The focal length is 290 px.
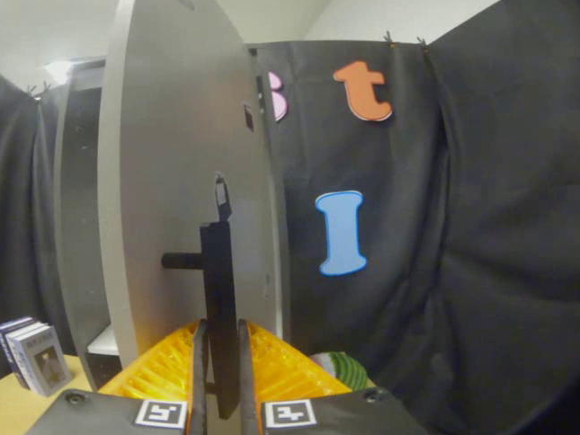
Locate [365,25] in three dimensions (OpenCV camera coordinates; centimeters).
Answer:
(52.8, -127.3, 135.9)

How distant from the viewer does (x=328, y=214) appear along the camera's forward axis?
965 millimetres

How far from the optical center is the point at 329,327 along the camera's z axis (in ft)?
3.193

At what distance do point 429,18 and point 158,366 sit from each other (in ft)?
4.897

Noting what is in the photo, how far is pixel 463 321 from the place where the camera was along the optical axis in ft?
2.700

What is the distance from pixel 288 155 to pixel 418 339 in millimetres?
944

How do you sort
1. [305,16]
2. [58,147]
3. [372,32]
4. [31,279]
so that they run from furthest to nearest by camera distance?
[305,16] > [372,32] > [31,279] > [58,147]

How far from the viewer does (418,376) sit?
0.980m

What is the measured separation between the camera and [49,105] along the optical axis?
86.2cm

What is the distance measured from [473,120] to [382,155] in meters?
0.367

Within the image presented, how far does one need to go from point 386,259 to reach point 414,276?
0.454ft

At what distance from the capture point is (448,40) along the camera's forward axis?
31.14 inches

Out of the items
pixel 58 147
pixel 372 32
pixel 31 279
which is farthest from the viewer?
pixel 372 32

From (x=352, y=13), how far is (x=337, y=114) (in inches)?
48.80

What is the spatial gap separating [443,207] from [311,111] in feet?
1.946

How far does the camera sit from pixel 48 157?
0.834 metres

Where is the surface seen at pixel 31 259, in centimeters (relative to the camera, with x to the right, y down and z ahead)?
(-95.9, 20.4, 78.7)

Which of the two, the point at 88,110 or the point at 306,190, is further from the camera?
the point at 306,190

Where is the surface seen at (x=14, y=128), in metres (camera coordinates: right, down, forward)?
(-1.022, -0.386, 0.701)

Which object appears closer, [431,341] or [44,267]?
[44,267]

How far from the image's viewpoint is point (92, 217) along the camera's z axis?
0.472 metres

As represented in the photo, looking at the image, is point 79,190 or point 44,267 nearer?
point 79,190

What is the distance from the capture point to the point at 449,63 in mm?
831
